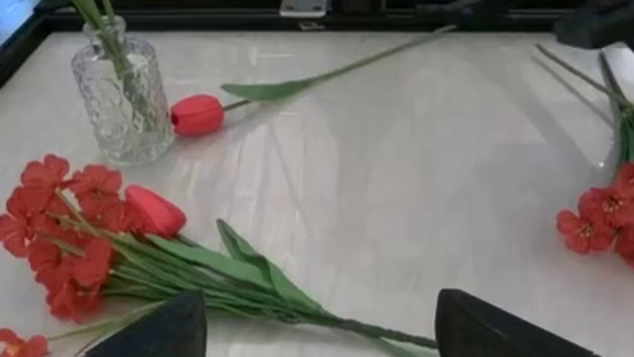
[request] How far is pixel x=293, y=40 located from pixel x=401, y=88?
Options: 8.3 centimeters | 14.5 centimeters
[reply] 14.5 centimeters
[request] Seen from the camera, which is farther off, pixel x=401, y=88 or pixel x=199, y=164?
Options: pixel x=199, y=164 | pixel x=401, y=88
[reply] pixel x=401, y=88
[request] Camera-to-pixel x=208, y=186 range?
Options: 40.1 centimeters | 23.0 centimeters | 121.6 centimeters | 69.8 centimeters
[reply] 40.1 centimeters
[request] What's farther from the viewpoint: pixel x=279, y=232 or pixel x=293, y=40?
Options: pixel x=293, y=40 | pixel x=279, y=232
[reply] pixel x=293, y=40
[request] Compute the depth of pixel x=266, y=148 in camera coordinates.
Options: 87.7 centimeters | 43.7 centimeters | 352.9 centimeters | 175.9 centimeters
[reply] 43.7 centimeters
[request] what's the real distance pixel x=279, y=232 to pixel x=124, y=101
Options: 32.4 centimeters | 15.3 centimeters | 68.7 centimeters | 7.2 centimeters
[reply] 15.3 centimeters
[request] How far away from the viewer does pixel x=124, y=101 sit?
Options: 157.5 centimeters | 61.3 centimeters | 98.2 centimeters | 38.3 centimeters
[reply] 38.3 centimeters
